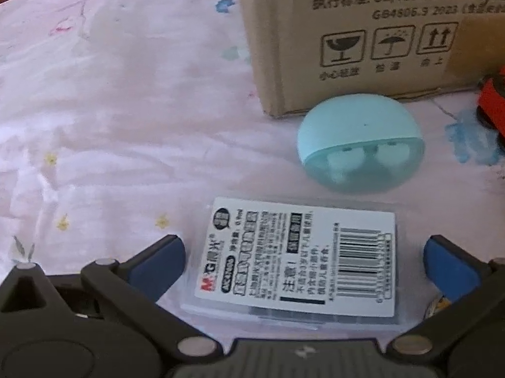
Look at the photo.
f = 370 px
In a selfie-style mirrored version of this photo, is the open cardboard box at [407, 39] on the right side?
No.
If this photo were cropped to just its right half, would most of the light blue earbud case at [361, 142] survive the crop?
Yes.
